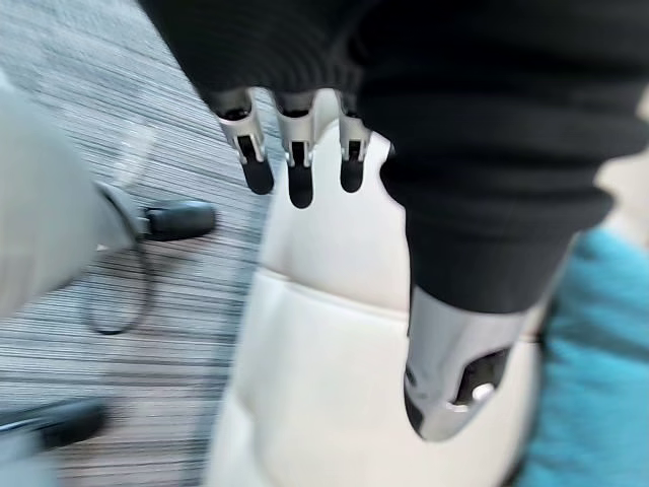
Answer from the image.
Q: What distance separates pixel x=23, y=71 from the camera?
A: 45.0 cm
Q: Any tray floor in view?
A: No
Q: Give the pixel coordinates of the striped floor. Not visible? Then just say "can't see it".
A: x=194, y=336
Q: Of pixel x=192, y=364 and pixel x=426, y=436, which has the smaller depth?
A: Pixel x=426, y=436
